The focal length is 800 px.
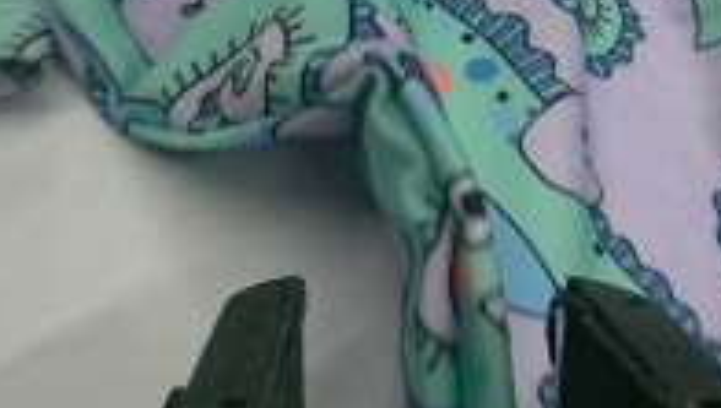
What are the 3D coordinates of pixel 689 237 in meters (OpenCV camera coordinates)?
(0.064, 0.007, 0.156)

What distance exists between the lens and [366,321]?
131 millimetres

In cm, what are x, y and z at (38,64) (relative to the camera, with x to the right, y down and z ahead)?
(-5.3, -2.3, 13.5)

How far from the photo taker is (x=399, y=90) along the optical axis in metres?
0.10

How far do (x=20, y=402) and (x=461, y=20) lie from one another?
4.44 inches

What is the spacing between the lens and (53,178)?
0.430 feet

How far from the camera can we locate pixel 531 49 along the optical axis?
0.557ft

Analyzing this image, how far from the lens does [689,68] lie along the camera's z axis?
187mm

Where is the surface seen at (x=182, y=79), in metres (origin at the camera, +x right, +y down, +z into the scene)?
(-0.031, -0.021, 0.140)

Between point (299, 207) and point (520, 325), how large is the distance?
4.3 centimetres

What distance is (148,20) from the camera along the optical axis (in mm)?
152

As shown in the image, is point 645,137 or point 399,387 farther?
point 645,137

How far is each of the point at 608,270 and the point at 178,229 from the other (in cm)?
7.6

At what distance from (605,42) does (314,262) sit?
91mm

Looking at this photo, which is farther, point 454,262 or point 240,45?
point 240,45

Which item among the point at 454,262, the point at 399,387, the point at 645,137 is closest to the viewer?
the point at 454,262

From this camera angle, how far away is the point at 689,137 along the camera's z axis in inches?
6.85

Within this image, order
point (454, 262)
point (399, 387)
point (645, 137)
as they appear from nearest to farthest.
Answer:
1. point (454, 262)
2. point (399, 387)
3. point (645, 137)

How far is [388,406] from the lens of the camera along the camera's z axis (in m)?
0.12

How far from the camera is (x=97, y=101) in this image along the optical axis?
14.1 cm

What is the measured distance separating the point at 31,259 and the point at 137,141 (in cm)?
2.8

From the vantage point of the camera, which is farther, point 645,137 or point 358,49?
point 645,137

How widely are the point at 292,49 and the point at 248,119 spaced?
15 millimetres
